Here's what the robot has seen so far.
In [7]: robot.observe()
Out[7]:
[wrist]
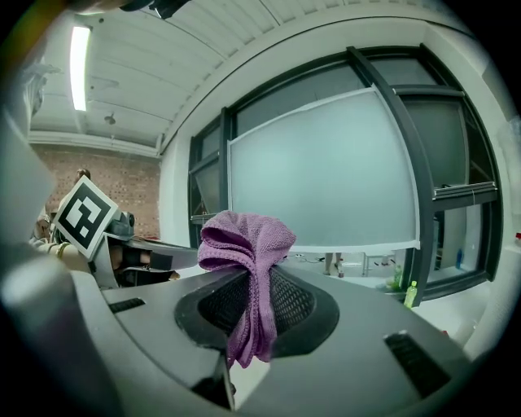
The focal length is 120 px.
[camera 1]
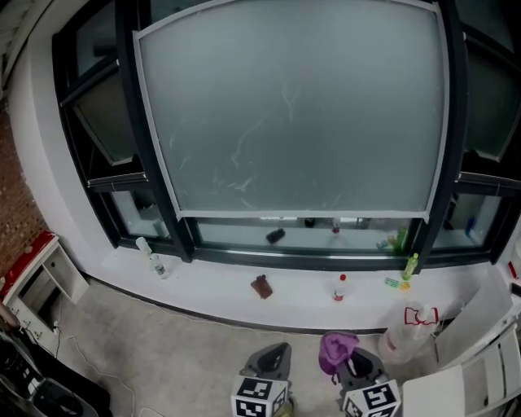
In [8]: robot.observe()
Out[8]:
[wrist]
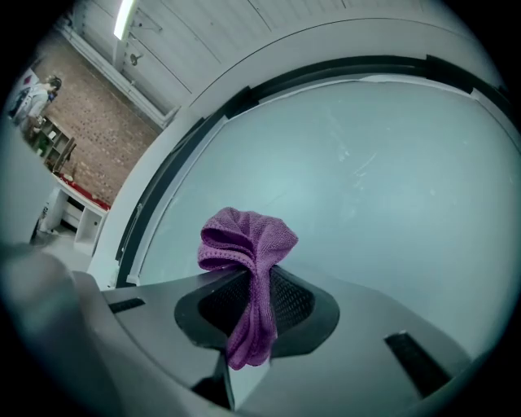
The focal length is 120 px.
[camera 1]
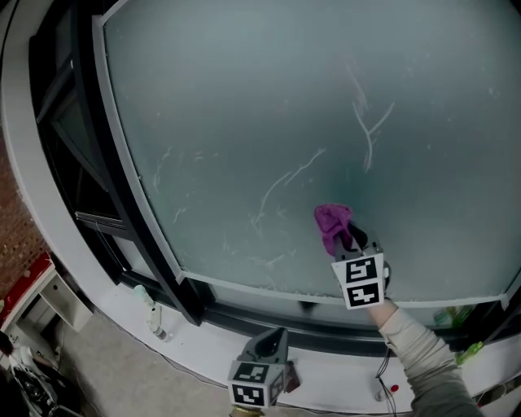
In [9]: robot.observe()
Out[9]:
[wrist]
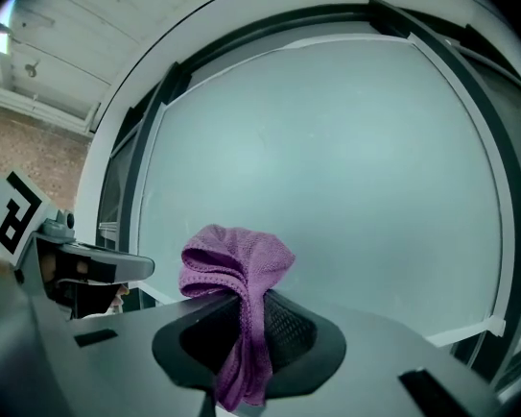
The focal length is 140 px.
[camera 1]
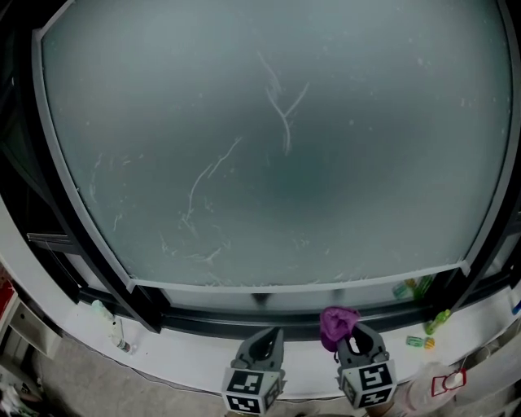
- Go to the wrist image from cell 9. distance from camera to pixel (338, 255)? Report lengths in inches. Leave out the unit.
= 12.4
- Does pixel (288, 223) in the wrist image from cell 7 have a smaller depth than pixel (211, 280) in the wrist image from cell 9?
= no
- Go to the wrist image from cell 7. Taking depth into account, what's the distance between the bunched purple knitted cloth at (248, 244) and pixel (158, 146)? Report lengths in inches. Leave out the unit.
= 118.2
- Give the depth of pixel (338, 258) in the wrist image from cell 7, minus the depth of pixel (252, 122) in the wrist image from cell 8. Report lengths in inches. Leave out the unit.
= 17.9
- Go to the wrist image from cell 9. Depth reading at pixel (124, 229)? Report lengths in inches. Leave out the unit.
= 24.2
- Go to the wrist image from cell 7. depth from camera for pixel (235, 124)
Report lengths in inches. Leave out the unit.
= 57.6
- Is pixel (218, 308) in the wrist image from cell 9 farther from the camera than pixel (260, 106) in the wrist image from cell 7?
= no
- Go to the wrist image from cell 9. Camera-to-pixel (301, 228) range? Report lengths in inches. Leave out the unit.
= 14.3
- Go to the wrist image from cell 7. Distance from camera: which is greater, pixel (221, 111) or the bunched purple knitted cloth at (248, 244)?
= pixel (221, 111)
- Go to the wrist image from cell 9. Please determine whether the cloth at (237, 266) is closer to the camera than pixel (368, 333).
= yes
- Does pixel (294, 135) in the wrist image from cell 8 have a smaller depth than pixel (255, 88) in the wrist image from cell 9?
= yes
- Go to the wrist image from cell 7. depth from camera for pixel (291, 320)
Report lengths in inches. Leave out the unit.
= 2.6
